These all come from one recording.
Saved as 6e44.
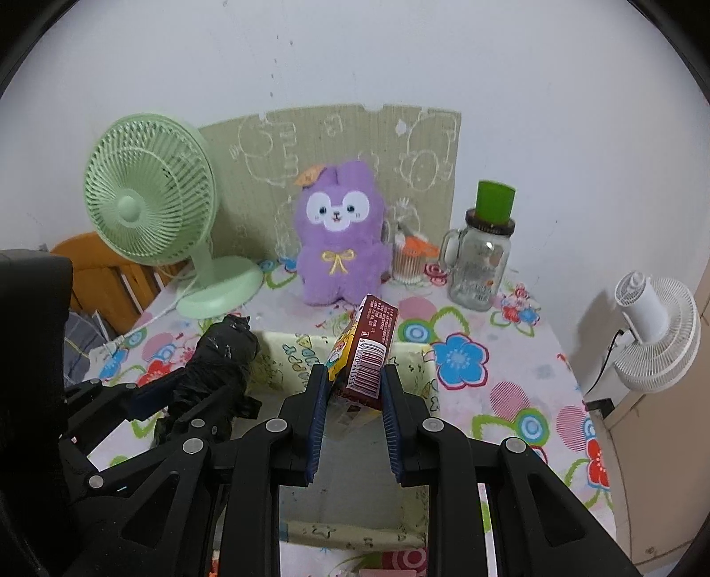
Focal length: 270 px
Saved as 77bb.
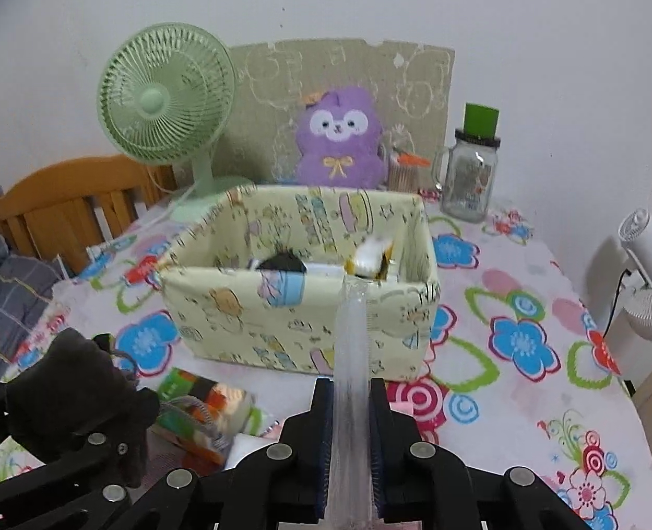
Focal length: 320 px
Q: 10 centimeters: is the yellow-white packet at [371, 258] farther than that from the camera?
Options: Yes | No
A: Yes
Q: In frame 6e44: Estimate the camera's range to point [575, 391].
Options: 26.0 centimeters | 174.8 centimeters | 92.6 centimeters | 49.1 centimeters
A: 26.0 centimeters
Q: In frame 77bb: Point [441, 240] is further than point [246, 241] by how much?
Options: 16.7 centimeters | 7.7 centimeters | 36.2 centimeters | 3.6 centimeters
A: 7.7 centimeters
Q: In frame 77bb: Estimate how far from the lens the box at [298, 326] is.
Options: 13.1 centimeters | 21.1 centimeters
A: 21.1 centimeters
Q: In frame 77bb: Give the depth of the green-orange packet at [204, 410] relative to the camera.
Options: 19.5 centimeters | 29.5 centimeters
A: 19.5 centimeters
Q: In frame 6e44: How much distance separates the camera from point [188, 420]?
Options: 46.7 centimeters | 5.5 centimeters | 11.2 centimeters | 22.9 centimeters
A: 11.2 centimeters
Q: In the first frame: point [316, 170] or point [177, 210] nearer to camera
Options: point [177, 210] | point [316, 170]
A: point [177, 210]
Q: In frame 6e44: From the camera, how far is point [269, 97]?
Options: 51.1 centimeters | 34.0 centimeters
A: 34.0 centimeters
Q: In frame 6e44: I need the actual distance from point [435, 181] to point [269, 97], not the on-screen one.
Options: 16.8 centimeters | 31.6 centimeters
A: 31.6 centimeters
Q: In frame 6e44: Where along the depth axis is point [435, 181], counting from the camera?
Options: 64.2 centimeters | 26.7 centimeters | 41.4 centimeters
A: 41.4 centimeters
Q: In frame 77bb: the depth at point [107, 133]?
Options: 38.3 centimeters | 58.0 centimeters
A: 38.3 centimeters
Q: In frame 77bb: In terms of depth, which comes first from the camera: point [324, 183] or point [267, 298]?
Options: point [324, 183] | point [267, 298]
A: point [267, 298]
